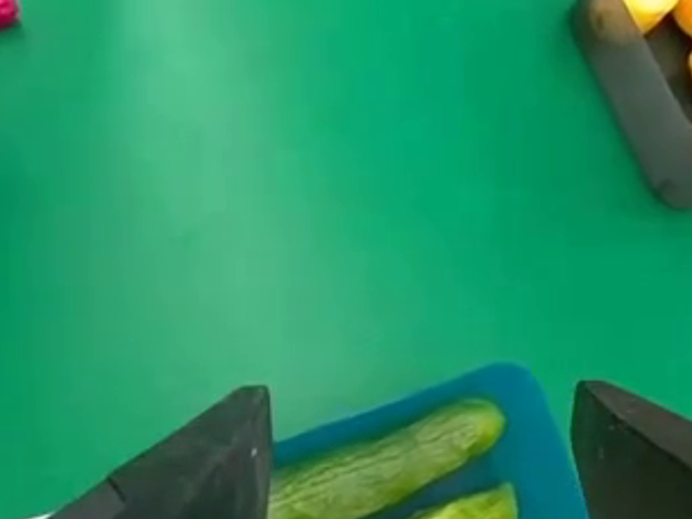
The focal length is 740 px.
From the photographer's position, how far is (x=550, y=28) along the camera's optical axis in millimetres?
548

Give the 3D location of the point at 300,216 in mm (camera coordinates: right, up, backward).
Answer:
(-28, 26, -453)

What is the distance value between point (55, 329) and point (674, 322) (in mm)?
380

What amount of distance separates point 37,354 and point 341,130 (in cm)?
22.9

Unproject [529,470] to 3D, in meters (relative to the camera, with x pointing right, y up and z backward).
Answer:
(0.098, -0.112, -0.387)

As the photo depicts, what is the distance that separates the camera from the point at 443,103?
504 millimetres

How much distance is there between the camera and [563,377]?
446mm

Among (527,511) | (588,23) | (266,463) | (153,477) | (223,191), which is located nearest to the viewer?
(153,477)

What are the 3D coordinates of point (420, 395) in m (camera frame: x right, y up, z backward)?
(0.039, -0.072, -0.385)

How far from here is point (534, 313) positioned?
0.459 metres

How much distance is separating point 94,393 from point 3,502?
0.069 meters

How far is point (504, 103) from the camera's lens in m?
0.515

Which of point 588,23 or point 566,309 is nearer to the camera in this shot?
point 566,309

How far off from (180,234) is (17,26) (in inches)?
6.84

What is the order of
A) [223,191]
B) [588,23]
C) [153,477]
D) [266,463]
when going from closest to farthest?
[153,477], [266,463], [223,191], [588,23]

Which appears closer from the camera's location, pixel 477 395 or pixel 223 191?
pixel 477 395

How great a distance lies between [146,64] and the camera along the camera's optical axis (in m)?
0.472

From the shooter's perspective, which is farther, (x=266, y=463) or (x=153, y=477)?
(x=266, y=463)

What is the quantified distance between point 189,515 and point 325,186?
0.400 metres

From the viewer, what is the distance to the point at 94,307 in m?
0.408

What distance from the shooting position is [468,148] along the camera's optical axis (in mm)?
495

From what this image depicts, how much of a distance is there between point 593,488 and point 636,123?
0.462m

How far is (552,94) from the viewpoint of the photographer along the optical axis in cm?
52.6
